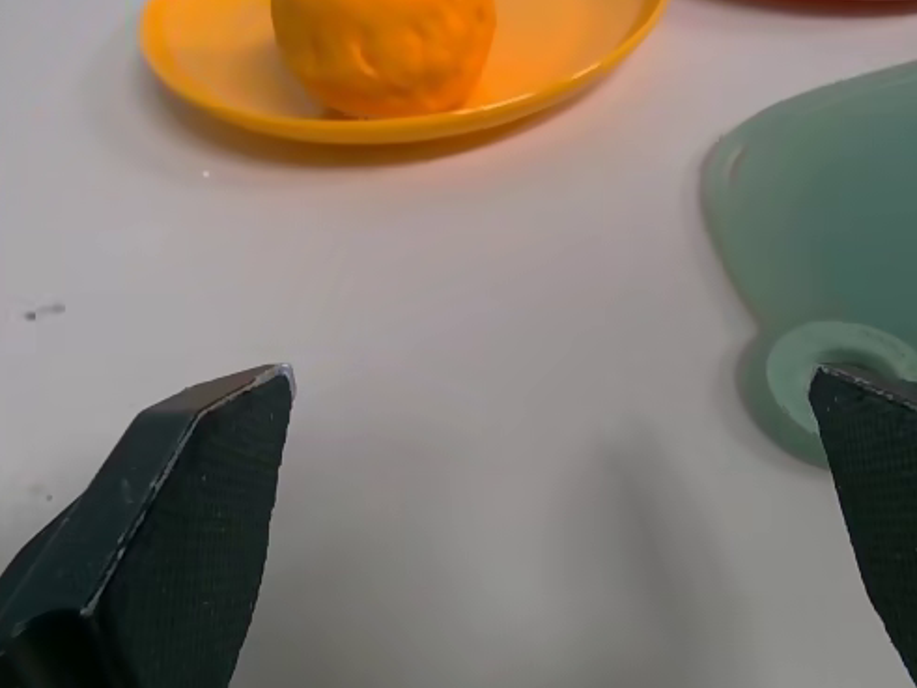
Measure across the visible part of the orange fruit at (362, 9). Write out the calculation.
Physical span ≈ 6.6 cm
Endpoints: (271, 13), (493, 5)
Span in pixels = √((493 - 271)² + (13 - 5)²) = 222 px
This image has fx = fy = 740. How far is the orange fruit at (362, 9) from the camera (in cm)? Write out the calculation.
Distance from the camera = focal length · physical span / span in pixels = 740 · 6.6 / 222 = 22.0 cm
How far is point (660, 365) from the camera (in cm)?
17.0
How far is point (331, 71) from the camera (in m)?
0.216
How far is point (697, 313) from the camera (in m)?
0.180
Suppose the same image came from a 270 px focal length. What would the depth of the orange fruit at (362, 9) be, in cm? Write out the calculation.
Distance from the camera = focal length · physical span / span in pixels = 270 · 6.6 / 222 = 8.0 cm
